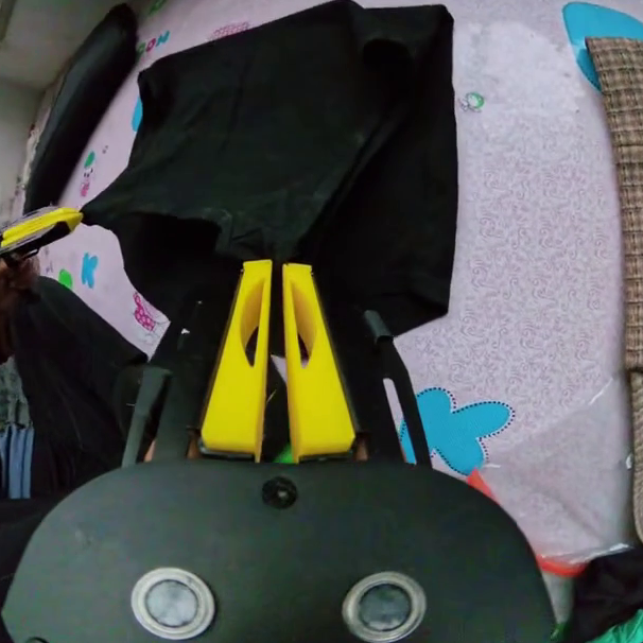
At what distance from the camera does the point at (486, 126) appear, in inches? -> About 6.5 inches
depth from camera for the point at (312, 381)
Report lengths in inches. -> About 3.0 inches
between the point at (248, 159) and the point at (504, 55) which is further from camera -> The point at (248, 159)
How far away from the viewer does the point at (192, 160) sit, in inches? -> About 10.1 inches
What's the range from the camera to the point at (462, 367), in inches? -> About 7.9 inches
